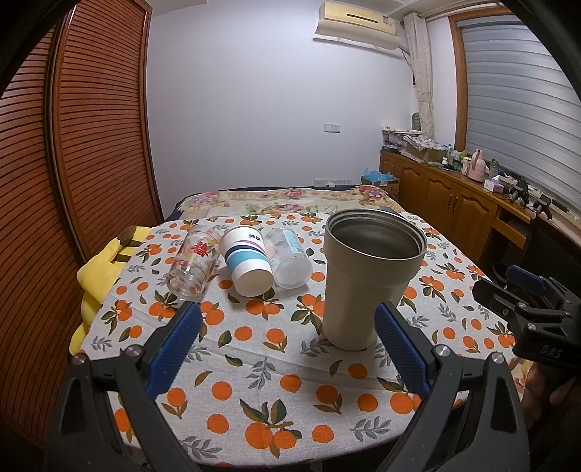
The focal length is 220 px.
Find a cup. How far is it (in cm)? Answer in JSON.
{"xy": [243, 249], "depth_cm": 28.7}
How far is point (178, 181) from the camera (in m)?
2.079
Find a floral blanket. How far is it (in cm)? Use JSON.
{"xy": [285, 200], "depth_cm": 136.0}
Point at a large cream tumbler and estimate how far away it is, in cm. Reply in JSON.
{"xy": [390, 244], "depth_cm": 20.7}
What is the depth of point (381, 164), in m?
2.258
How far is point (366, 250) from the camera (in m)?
0.217
